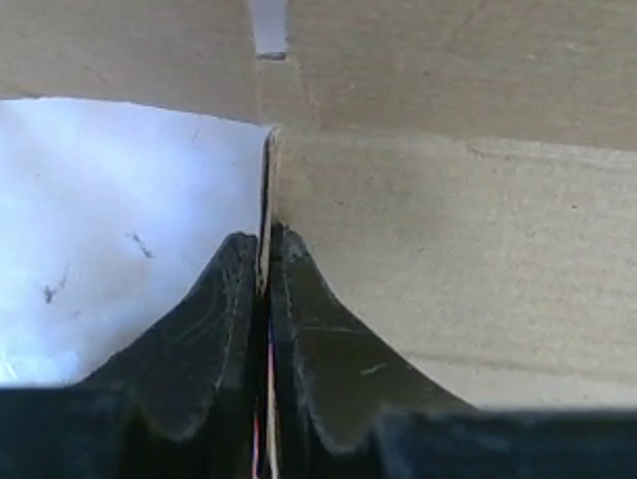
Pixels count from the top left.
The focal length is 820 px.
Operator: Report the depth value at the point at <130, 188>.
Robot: 0.180 meters.
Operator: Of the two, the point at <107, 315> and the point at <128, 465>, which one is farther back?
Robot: The point at <107, 315>.
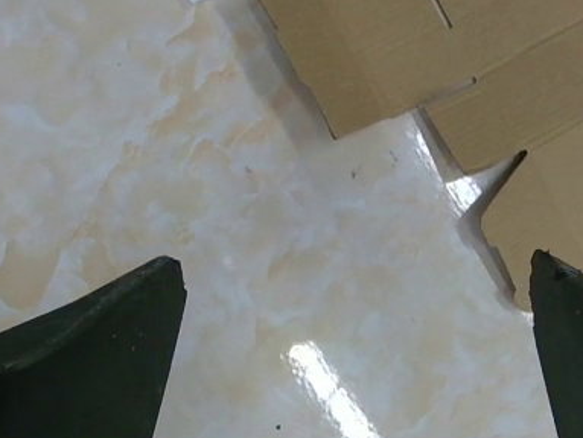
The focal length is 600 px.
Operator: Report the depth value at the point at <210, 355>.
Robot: 0.300 meters.
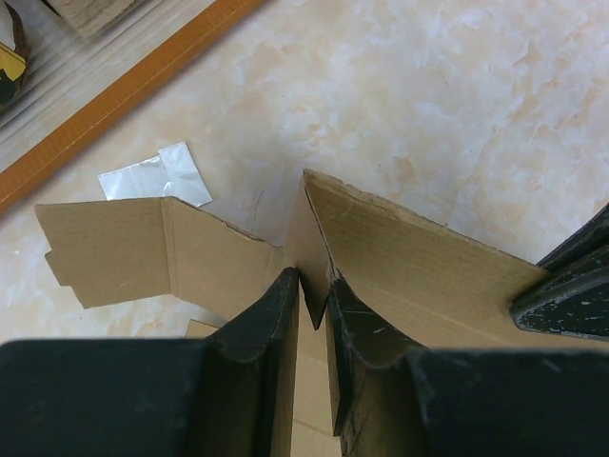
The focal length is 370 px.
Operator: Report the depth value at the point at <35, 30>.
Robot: 0.290 meters.
